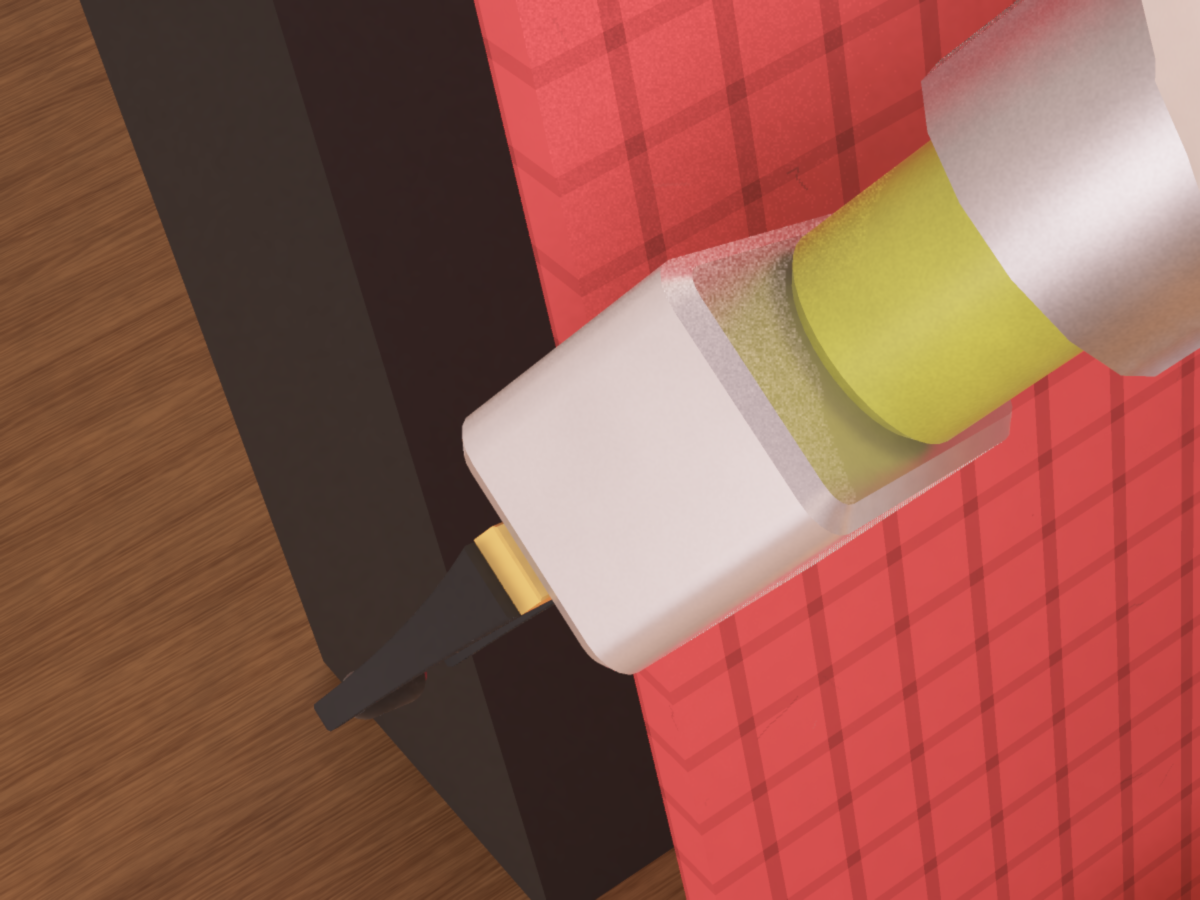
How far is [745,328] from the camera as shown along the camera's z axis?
39.3 cm

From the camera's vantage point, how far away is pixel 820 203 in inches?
21.85

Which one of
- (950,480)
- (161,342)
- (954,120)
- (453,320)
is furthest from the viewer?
(161,342)

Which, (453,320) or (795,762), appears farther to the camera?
(453,320)

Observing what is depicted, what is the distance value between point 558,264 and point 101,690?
1661 millimetres

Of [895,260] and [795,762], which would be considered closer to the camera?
[895,260]

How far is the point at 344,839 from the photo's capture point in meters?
1.919

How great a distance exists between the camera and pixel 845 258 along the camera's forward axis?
403mm

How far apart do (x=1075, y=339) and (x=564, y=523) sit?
0.095 meters

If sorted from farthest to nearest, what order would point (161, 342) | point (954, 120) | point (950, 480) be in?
point (161, 342) → point (950, 480) → point (954, 120)

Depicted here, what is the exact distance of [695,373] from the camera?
0.386 m

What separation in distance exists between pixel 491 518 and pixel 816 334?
1145 mm

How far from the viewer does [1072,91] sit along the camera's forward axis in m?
0.365

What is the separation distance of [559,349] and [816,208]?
168 mm

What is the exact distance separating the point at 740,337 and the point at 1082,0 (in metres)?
0.080

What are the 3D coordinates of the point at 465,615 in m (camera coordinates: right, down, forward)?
(-0.025, 0.031, 0.427)

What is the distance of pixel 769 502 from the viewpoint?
38.4 centimetres

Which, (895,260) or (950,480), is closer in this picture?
(895,260)

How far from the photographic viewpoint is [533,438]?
405mm

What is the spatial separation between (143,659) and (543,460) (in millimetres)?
1780

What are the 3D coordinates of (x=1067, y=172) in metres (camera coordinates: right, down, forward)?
(0.076, -0.045, 0.366)

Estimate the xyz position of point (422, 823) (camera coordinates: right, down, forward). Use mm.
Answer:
(-151, 317, 1918)

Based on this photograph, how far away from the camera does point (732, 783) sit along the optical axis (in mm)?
653
